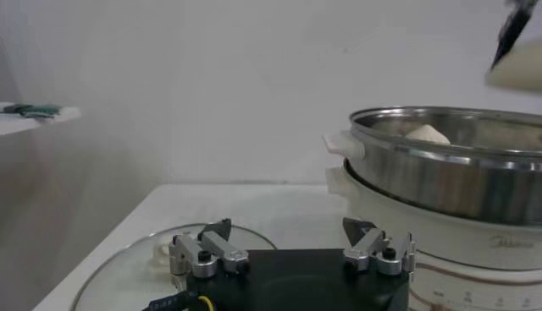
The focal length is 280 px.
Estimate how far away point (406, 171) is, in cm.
29.4
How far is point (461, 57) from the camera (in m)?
0.62
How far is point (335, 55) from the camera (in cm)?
62.7
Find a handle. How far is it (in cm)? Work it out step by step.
Pixel: (343, 144)
Edge pixels: (325, 144), (362, 144)
Span in the image = 362 − 325 = 37 px
Physical span ≈ 4.6 cm
Distance from the camera = focal length × physical span / span in the image = 280 × 4.6 / 37 = 34.8 cm
